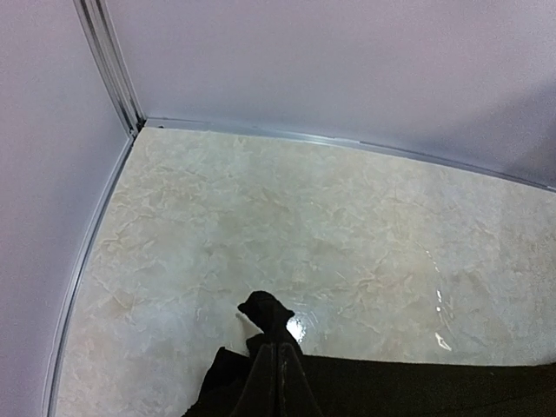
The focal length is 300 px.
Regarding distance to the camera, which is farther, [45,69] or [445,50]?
[445,50]

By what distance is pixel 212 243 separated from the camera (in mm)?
371

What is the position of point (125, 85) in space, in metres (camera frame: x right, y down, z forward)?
(-0.248, -0.195, 0.418)

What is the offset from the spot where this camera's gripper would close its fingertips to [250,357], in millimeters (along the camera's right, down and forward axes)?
(-29, 121, 212)

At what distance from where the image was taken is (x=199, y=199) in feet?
1.319

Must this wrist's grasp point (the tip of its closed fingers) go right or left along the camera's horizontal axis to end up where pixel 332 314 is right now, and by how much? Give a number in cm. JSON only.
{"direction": "right", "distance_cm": 6.7}

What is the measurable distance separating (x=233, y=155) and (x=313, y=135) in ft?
0.441

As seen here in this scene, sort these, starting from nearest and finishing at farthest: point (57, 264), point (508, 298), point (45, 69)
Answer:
1. point (45, 69)
2. point (57, 264)
3. point (508, 298)

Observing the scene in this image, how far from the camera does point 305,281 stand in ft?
1.163

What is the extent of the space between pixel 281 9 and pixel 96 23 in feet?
0.845

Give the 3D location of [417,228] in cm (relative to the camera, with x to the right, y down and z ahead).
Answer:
(20.6, 3.6, 39.7)

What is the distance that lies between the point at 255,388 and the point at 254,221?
1.074 ft

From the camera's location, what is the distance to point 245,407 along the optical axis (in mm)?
59

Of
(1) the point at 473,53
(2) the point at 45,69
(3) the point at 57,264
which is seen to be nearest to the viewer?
(2) the point at 45,69

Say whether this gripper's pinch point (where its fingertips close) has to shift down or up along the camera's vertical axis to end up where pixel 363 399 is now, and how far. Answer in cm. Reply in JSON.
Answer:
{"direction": "down", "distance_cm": 16.5}

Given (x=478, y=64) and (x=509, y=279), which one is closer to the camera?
(x=478, y=64)

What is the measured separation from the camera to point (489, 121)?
38.2cm

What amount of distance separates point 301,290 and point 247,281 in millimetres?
67

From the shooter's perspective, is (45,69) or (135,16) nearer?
(45,69)

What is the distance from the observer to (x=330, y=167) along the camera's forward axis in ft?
1.445

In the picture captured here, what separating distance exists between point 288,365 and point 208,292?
0.932 feet

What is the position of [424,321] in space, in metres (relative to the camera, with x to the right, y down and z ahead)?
(0.193, 0.152, 0.331)

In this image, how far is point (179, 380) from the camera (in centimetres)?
28.6

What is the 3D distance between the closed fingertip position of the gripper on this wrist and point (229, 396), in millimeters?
246

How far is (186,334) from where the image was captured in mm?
313

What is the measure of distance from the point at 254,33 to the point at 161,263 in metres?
0.318

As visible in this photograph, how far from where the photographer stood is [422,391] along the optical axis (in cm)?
27.3
